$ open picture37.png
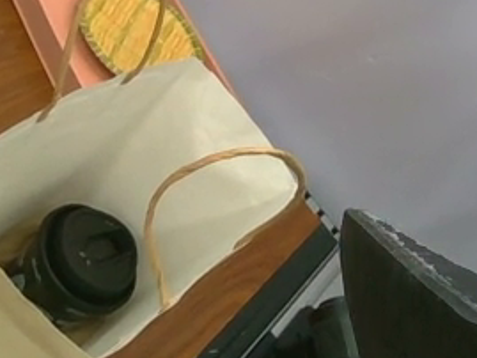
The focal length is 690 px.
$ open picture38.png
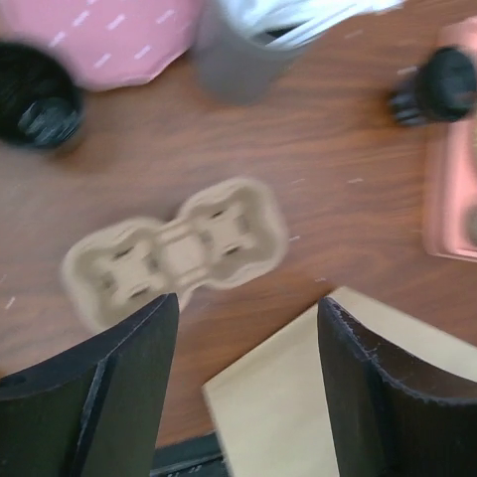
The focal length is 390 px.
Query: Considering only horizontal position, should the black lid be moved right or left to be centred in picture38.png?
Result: left
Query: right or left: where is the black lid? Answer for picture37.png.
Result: left
